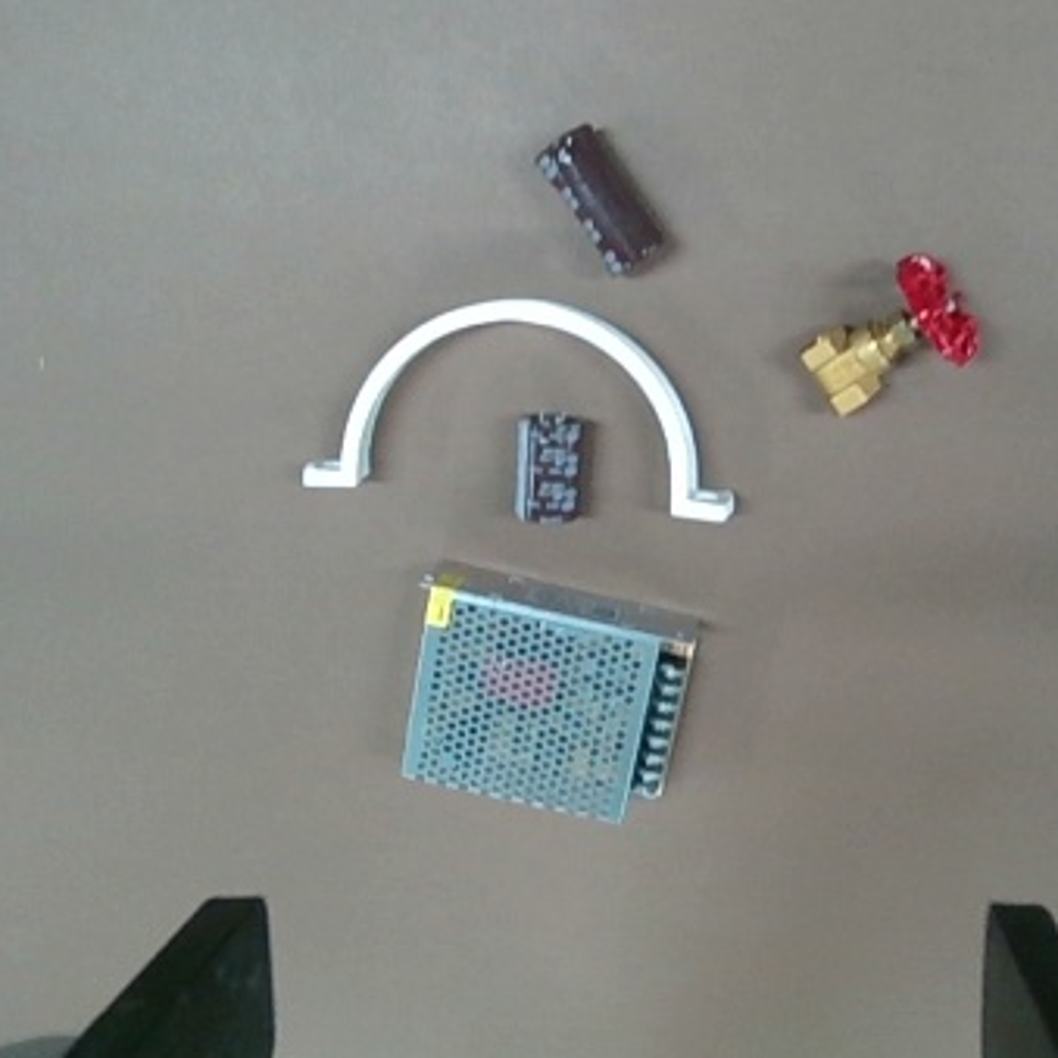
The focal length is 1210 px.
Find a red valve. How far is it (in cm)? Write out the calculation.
Location: (937, 313)
Edges: (908, 256), (966, 359)
Span in the image = sqrt((966 - 908)**2 + (359 - 256)**2) = 118 px
True span ~ 5.0 cm
Distance = focal length * true span / span in the image = 1210 * 5.0 / 118 = 51.3 cm
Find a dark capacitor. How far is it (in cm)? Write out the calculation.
Location: (578, 163)
Edges: (561, 136), (644, 261)
Span in the image = sqrt((644 - 561)**2 + (261 - 136)**2) = 150 px
True span ~ 6.4 cm
Distance = focal length * true span / span in the image = 1210 * 6.4 / 150 = 51.6 cm
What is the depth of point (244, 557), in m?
0.595
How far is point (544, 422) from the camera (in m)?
0.551
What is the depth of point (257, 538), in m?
0.593
